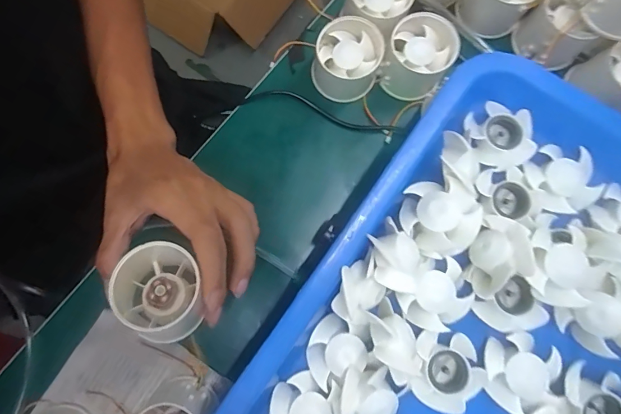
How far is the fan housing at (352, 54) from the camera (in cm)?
34.5
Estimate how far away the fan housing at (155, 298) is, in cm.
26.5
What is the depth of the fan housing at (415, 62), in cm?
34.3
